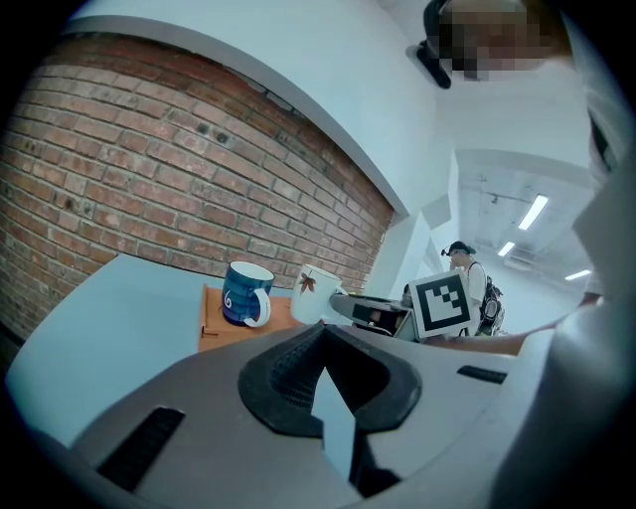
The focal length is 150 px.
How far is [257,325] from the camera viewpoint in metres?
0.19

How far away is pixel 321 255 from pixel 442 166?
105.6 centimetres

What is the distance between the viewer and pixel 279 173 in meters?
0.49

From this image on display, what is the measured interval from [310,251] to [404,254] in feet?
2.08

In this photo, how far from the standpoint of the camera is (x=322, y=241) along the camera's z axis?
0.69 meters

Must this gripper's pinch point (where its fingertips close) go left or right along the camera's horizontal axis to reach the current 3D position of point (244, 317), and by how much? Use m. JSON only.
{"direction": "left", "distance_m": 0.120}

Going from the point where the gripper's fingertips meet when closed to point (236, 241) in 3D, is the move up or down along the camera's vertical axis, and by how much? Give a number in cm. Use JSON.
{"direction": "up", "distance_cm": 9.4}

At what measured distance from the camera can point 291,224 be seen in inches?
22.73

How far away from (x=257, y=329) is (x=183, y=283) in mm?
300

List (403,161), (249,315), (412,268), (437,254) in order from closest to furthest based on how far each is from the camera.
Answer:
(249,315) < (403,161) < (412,268) < (437,254)

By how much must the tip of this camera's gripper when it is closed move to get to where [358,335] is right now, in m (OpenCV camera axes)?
(0.017, 0.000, -0.021)

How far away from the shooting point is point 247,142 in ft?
1.31

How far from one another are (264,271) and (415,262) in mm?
1141

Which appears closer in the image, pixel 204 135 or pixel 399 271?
pixel 204 135

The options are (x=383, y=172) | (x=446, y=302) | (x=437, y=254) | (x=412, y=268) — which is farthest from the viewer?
(x=437, y=254)

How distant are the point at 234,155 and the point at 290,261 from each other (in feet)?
1.45

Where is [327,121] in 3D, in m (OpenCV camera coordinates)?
(0.027, -0.468, 0.432)

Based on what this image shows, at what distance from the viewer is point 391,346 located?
0.233ft

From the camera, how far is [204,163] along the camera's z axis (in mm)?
343

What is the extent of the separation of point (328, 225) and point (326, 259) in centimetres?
17.2

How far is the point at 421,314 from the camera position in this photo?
0.447 feet

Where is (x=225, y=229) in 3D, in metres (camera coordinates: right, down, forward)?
(-0.308, -0.078, 0.437)

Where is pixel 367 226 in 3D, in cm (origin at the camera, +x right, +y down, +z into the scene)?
(28.3, -16.2, 86.8)

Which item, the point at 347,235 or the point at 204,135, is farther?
the point at 347,235

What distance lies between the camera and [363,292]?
1034mm

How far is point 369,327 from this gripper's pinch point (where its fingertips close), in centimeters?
10.4

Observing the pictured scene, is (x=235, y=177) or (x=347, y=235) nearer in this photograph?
(x=235, y=177)
